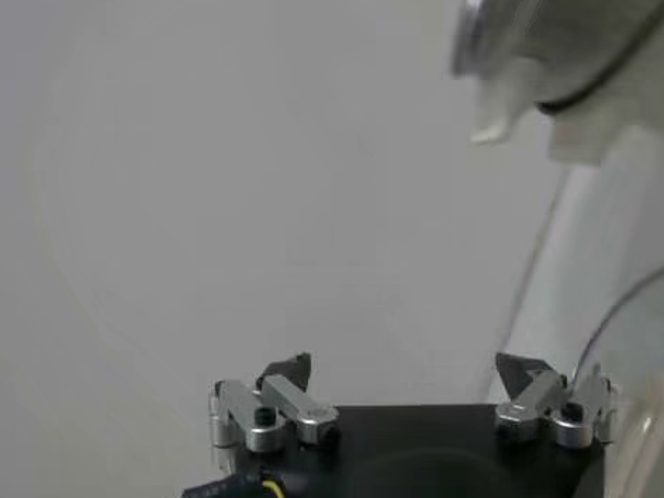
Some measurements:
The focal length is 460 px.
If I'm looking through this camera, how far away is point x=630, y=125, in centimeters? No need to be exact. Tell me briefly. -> Roughly 26 cm.
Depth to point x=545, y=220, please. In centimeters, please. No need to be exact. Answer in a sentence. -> That's 61 cm.
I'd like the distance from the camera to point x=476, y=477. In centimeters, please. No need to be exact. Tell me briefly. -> About 13 cm from the camera.
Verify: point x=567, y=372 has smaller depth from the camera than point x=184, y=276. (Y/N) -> Y
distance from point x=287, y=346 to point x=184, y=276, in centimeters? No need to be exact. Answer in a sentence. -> It's about 18 cm.
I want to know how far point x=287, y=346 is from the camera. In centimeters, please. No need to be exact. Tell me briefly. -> 68 cm.
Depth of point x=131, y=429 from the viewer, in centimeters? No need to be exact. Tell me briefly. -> 73 cm, roughly.
